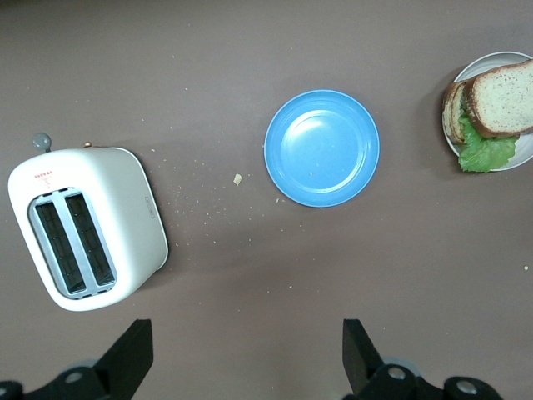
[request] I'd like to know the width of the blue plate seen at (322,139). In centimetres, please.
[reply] I'd put it at 19.9 centimetres.
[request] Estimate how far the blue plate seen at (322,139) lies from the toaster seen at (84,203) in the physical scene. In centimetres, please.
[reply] 38.8 centimetres
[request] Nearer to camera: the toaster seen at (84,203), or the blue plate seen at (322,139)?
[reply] The toaster is the nearer one.
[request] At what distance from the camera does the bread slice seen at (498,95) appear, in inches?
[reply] It's roughly 19.8 inches from the lens.
